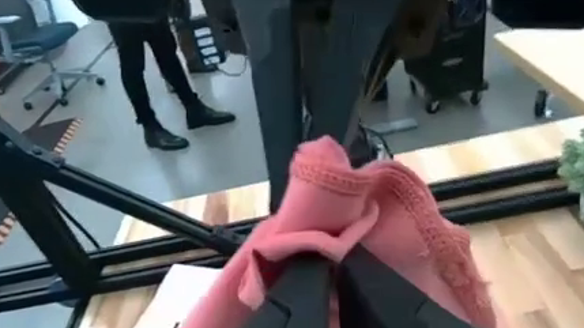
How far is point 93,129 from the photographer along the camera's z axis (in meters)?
3.123

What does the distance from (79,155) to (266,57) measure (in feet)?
9.878

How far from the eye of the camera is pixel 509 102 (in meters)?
2.197

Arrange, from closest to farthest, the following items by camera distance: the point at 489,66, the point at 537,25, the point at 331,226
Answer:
the point at 331,226, the point at 537,25, the point at 489,66

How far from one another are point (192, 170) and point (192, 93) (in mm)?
551

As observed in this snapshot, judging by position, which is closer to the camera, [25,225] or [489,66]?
[25,225]

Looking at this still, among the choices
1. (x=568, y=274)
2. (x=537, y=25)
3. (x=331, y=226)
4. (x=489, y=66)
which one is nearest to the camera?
(x=331, y=226)

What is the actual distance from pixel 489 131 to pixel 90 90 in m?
3.276

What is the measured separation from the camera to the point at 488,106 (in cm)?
220.3

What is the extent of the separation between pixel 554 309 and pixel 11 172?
58.9 cm

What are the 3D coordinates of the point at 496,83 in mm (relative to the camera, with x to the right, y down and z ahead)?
(1097, -428, 2380)

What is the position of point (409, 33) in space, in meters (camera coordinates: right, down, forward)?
(0.038, -0.042, 0.144)

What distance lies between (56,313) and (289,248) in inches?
24.74

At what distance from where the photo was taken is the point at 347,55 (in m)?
0.113

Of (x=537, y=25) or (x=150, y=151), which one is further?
(x=150, y=151)

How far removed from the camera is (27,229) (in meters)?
0.518

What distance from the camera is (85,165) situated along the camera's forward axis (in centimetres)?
267.8

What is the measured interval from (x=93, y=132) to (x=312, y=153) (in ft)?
10.785

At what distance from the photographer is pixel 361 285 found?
0.263 feet

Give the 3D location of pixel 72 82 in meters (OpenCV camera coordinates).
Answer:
(-1.986, -0.735, 4.030)

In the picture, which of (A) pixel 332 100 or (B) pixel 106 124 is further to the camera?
(B) pixel 106 124

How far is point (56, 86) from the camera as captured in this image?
3.887m

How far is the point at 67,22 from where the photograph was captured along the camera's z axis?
12.546ft
